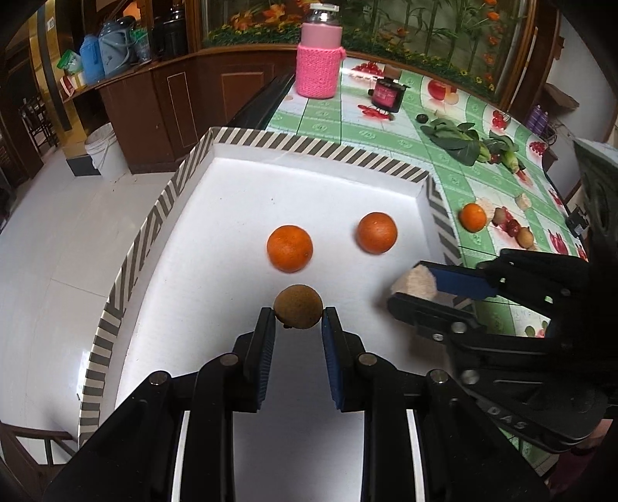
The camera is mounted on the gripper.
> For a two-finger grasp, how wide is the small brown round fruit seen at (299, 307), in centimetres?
approx. 2.5cm
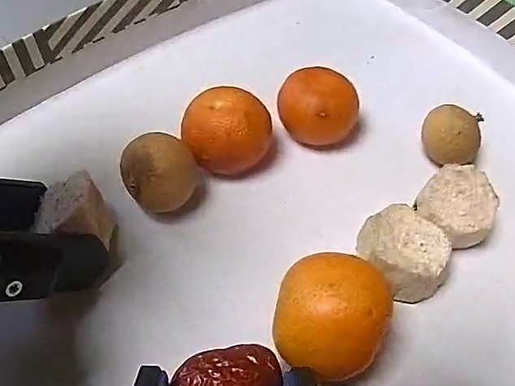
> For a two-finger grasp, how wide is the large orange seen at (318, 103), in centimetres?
approx. 3.0cm
